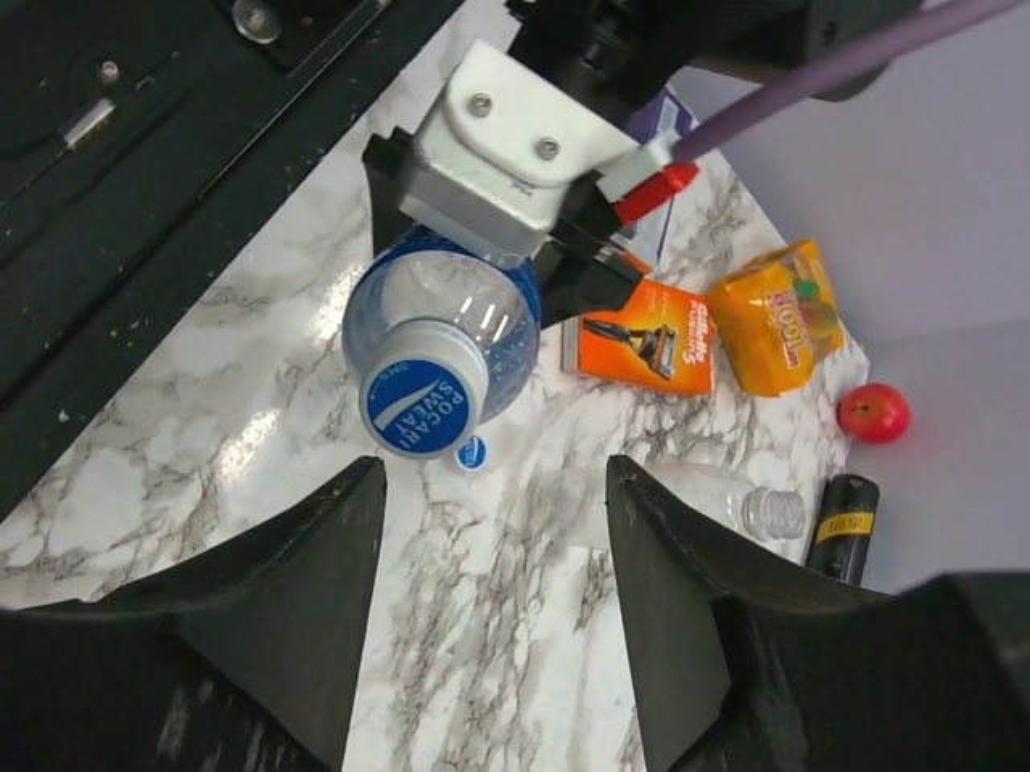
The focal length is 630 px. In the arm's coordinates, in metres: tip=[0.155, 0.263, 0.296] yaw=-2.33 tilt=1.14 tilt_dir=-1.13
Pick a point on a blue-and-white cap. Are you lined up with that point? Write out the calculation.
Blue-and-white cap: at (422, 407)
Going straight down, the gripper lands at: (211, 477)
Error right in the picture ≈ -0.013 m, ignoring height (the point only appears right of the landing spot because of the viewpoint)
Error up in the picture ≈ 0.015 m
Picture right, in the arm's axes = (cos(yaw), sin(yaw)) = (cos(-2.33), sin(-2.33)) = (-0.688, -0.725)
Picture up, in the arm's axes = (-sin(yaw), cos(yaw)) = (0.725, -0.688)
Move = error right * picture right + error up * picture up = -0.013 * (-0.688, -0.725) + 0.015 * (0.725, -0.688) = (0.020, -0.001) m
Target = tip + move = (0.155, 0.263) + (0.020, -0.001) = (0.175, 0.262) m
Distance to move = sqrt(0.020^2 + (-0.001)^2) = 0.02002 m
Lined up (within 0.02 m)? 0.02002 >= 0.02, so no
